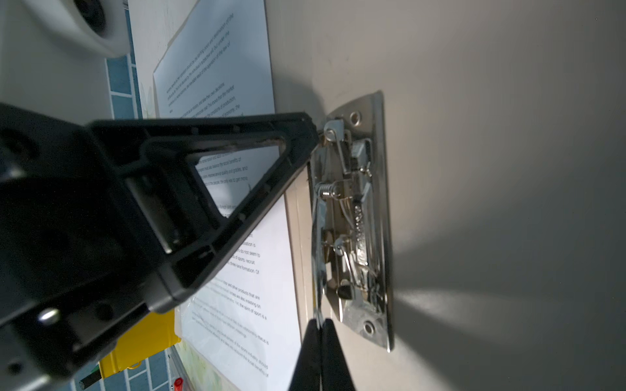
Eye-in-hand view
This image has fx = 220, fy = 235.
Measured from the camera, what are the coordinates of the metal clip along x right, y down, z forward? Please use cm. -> [1.4, -1.2, 9.5]
